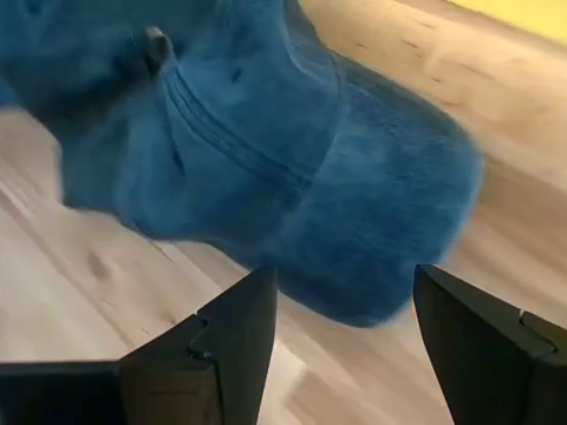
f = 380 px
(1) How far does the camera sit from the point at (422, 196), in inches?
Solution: The range from the camera to the point at (422, 196) is 7.1 inches.
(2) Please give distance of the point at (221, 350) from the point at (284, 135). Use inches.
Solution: The estimated distance from the point at (284, 135) to the point at (221, 350) is 5.8 inches.
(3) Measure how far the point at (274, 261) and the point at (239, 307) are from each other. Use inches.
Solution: Measured in 3D, the distance from the point at (274, 261) to the point at (239, 307) is 5.5 inches.
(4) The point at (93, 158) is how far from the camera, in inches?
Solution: Seen from the camera, the point at (93, 158) lies at a depth of 12.3 inches.
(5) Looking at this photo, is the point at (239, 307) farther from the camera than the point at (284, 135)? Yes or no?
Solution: No.
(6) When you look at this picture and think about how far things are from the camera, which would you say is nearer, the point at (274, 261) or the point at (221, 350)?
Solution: Of the point at (221, 350) and the point at (274, 261), the one nearer the lens is the point at (221, 350).
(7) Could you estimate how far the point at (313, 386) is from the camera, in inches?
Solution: The distance from the camera to the point at (313, 386) is 9.6 inches.
